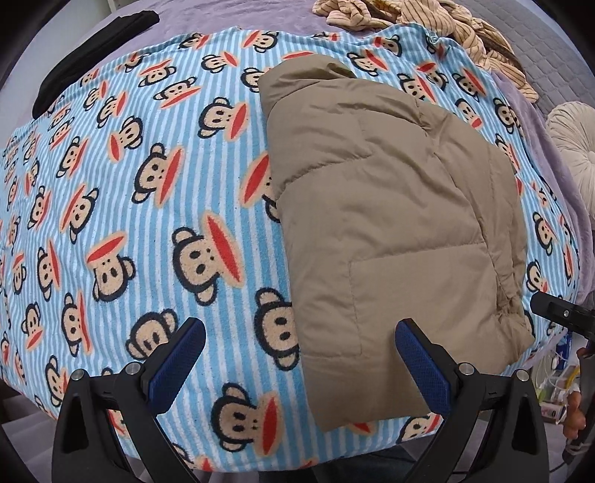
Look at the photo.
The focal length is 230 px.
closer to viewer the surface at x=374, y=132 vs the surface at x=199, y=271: the surface at x=374, y=132
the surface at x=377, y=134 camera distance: 147 mm
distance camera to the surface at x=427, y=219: 133 mm
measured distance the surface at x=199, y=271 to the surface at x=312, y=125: 168 mm
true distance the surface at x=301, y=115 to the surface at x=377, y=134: 66 mm
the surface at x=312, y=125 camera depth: 161 mm
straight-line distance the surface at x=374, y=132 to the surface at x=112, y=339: 320 mm
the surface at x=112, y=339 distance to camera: 177 mm
